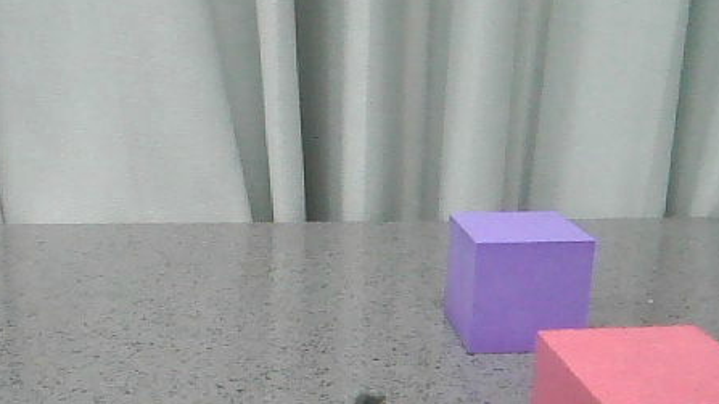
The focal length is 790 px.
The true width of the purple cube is 77 mm.
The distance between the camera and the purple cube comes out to 389 mm.
